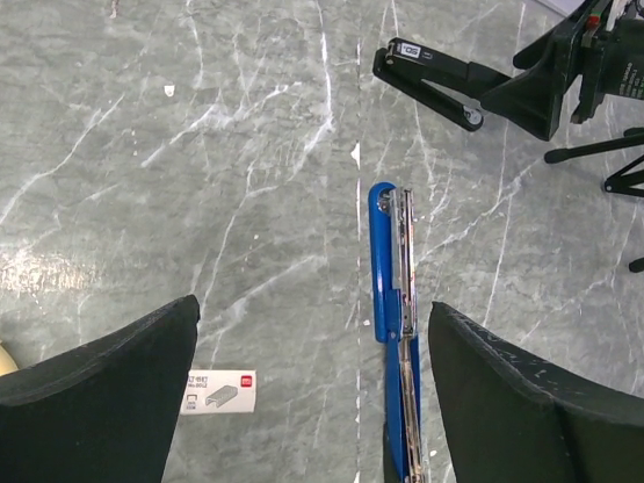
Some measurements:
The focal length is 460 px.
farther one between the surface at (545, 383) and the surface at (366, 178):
the surface at (366, 178)
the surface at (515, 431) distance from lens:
3 inches
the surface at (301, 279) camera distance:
15 inches
